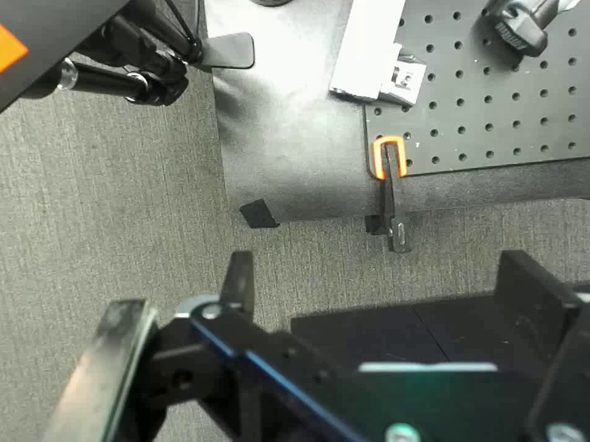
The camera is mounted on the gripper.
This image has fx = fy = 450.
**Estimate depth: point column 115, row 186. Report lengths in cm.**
126.5cm

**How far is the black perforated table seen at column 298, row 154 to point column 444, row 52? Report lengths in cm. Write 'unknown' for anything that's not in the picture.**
17.0cm

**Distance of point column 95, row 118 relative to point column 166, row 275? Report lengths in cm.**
47.5cm

